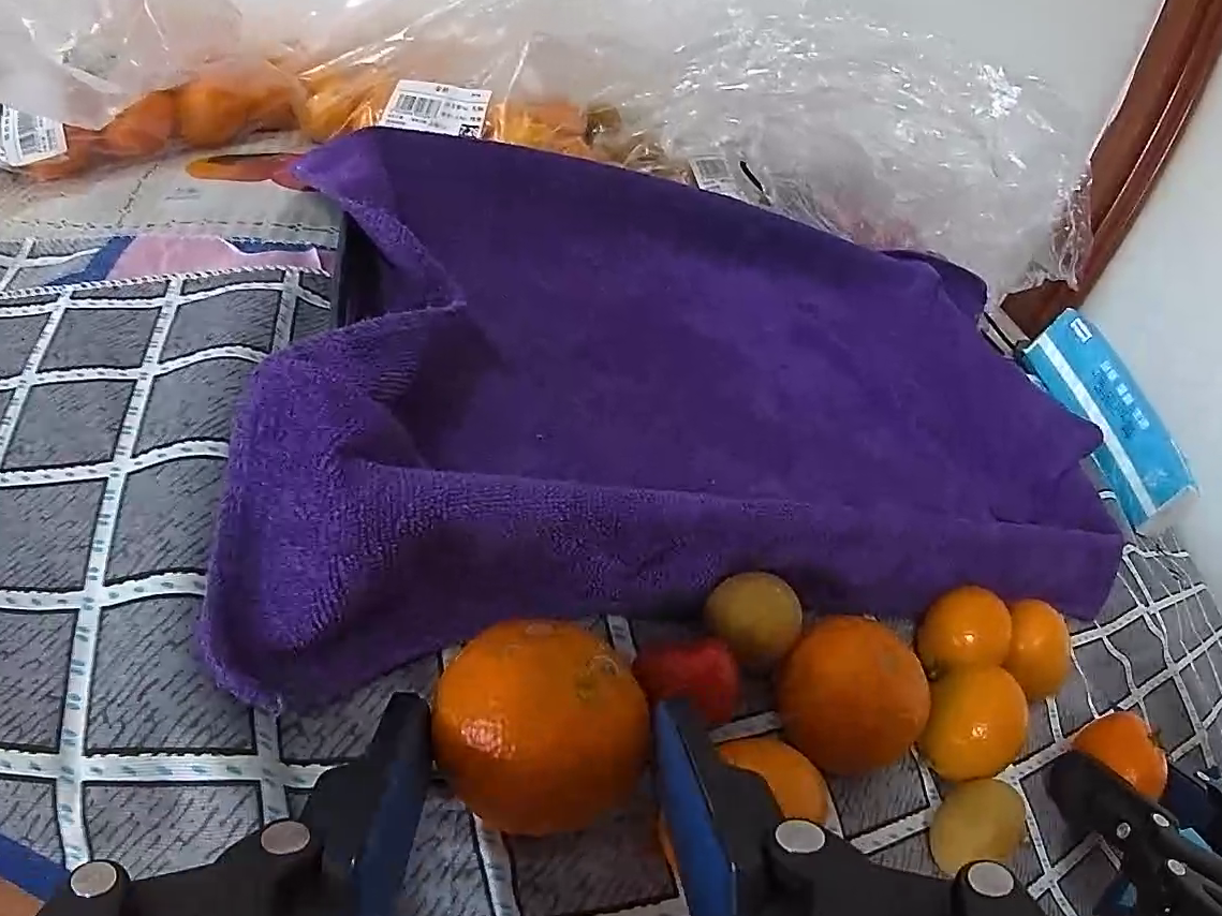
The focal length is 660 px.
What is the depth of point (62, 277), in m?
0.178
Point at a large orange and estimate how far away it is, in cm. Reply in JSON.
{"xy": [540, 739], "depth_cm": 10.4}
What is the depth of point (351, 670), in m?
0.129
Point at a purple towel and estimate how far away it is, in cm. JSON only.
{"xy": [659, 399], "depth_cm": 21.3}
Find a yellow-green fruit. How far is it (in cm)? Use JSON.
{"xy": [754, 617], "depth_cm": 14.6}
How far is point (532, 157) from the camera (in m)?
0.248
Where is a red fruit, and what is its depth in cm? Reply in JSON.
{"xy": [690, 675], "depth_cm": 13.3}
